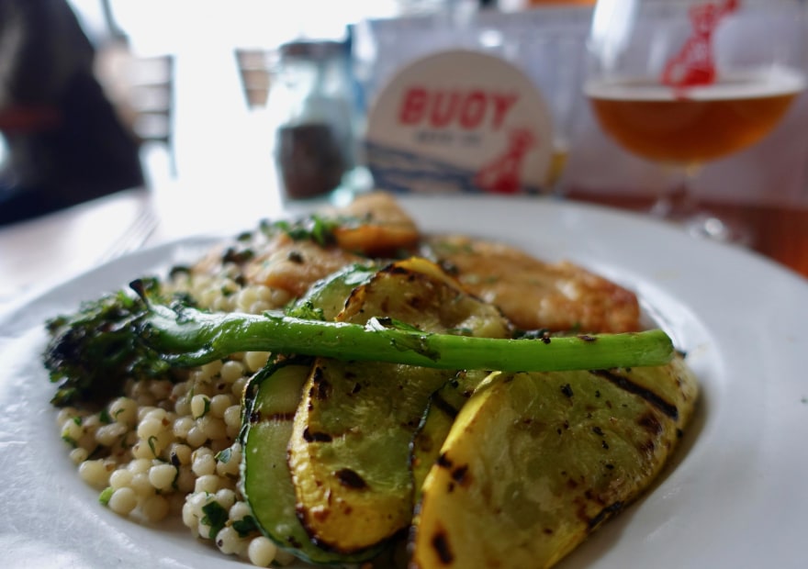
Input: Tell me how wide the salt shaker at (x=313, y=117) is. (Unit: cm) Use a full sentence.
Output: In reality, the salt shaker at (x=313, y=117) is 4.1cm wide.
Input: Camera-wise, the grilled yellow squash slice at (x=375, y=410) or the salt shaker at (x=313, y=117), which is closer? Use a full sentence.
Output: In the comparison between the grilled yellow squash slice at (x=375, y=410) and the salt shaker at (x=313, y=117), the closer to the camera is the grilled yellow squash slice.
Input: Can u tell how long the green vegetable at (x=208, y=339) is
(Unit: cm) Use a full sentence.
Output: In the real world, the longest dimension of the green vegetable at (x=208, y=339) is about 16.1cm.
Input: Please report the distance between the lens and the green vegetable at (x=208, y=339). (Unit: cm) Use a full sentence.
Output: The estimated depth of the green vegetable at (x=208, y=339) from the camera is 20.7cm.
Input: If you measured the salt shaker at (x=313, y=117) with a tape, what would you get along its longest side? (Unit: cm) Use a full sentence.
Output: In the real world, the longest dimension of the salt shaker at (x=313, y=117) is about 8.5cm.
Input: Checking: how far is the salt shaker at (x=313, y=117) from the green vegetable at (x=208, y=339)? (Unit: cm) Use a full sentence.
Output: Between the salt shaker at (x=313, y=117) and the green vegetable at (x=208, y=339), the distance is 24.8cm.
